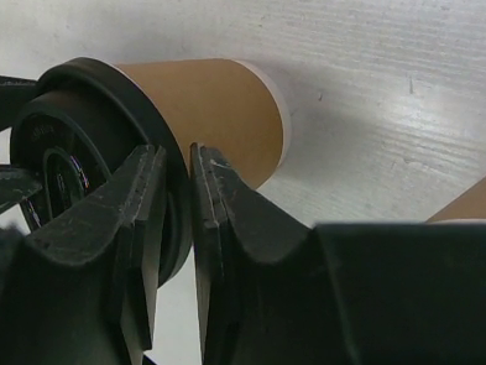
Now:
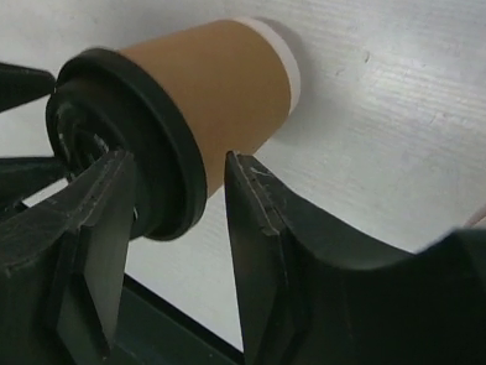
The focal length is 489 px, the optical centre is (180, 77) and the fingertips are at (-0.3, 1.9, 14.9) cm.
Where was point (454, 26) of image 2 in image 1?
[406, 59]
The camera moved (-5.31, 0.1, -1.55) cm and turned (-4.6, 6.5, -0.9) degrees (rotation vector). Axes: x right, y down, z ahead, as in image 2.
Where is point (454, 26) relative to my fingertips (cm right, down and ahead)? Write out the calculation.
Same point in image 1: (406, 59)
Lens distortion: small
Without the rotation = (406, 59) rotated by (4.6, -6.5, 0.9) degrees = (343, 24)
Disparity in x = 343 − 454 = -111 px
Pixels from centre = 343 − 180 = 163 px
Depth = (focal length × move right − pixels from centre × move ahead) / disparity = (489 × (-5.31) − 163 × (-1.55)) / (-111) = (-2596.59 − (-252.65)) / (-111) = -2343.94 / (-111) = 21.1 cm
Right of the camera = (x − centre x) × depth / focal length = (454 − 180) × 21.1 / 489 = 11.8 cm
Down from the camera = (y − centre y) × depth / focal length = (26 − 77) × 21.1 / 489 = -2.2 cm
Offset = (right, down, depth) − fingertips = (11.8, -2.2, 21.1) − (-0.3, 1.9, 14.9) = (12.1, -4.1, 6.2) cm
Between the fingers? no
